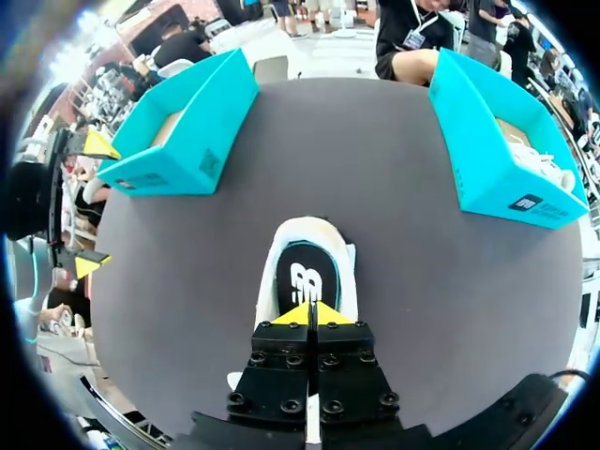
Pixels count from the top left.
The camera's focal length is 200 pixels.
farthest of the point at (203, 97) and the dark insole @ (301, 279) ... The point at (203, 97)
the point at (434, 100) camera depth ... 292 mm
farther one between the point at (285, 80) and the point at (203, 151) ... The point at (285, 80)
the point at (298, 191) camera distance ... 290 mm
shallower of the point at (243, 216) and the point at (385, 256) ... The point at (385, 256)
distance between the dark insole @ (301, 279) and the point at (298, 191) ... 153 mm
range the point at (203, 151) to the point at (285, 80) ... 302 mm
3D dist the point at (203, 97) to the point at (434, 100) ... 439 mm
